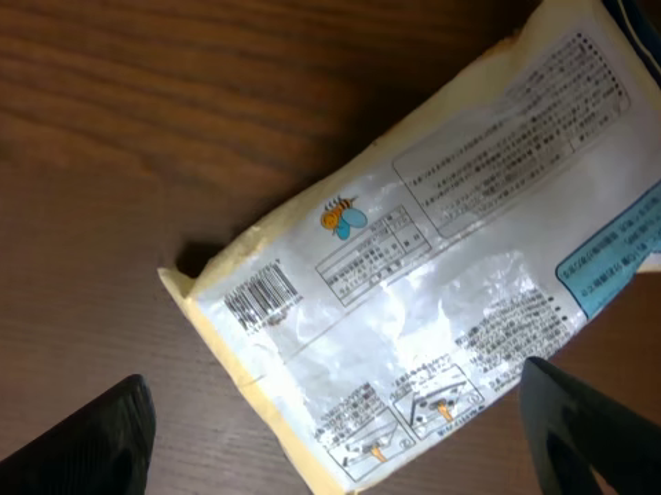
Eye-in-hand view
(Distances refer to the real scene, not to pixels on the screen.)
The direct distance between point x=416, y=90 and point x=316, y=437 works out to 0.15 meters.
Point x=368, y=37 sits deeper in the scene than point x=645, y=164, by 0.04 meters.
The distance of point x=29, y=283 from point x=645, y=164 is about 0.27 meters.
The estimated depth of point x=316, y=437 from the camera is 0.18 meters.
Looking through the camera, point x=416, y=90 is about 0.20 meters away.
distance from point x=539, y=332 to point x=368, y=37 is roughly 0.14 meters
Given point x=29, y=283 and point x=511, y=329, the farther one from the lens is point x=29, y=283.
